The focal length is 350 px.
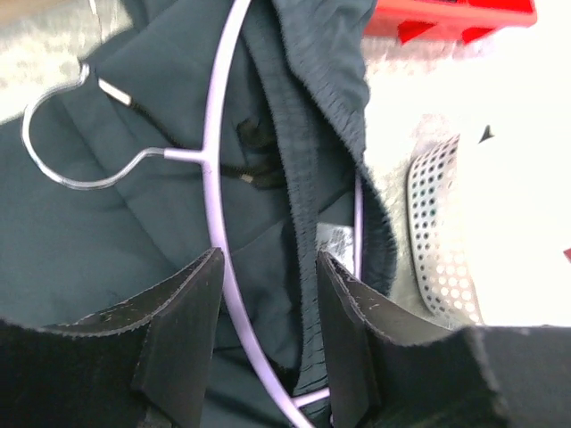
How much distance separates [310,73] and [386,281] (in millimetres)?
144

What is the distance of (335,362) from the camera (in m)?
0.094

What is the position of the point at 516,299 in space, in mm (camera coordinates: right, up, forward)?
(227, -81, 339)

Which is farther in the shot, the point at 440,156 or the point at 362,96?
the point at 440,156

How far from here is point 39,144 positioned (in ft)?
0.698

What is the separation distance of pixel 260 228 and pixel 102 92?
0.127 metres

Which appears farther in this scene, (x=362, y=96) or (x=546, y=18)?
(x=546, y=18)

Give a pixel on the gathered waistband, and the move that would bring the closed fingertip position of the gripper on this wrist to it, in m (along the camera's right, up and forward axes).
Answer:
(312,99), offset (0.025, 0.094, 0.079)

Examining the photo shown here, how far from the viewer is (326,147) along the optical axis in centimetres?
24.5

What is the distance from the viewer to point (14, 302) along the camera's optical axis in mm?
199

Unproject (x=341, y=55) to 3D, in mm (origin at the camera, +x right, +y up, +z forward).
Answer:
(39, 109, 236)

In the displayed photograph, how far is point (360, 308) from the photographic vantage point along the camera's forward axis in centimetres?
8.6

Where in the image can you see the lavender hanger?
[215,178]

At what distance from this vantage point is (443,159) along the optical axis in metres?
0.343

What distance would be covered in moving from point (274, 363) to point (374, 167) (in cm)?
23.1

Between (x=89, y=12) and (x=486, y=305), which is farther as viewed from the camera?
(x=486, y=305)

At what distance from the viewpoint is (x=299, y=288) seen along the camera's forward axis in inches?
9.12

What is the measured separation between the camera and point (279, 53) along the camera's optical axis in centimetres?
22.0

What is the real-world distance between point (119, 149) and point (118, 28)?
0.107 m
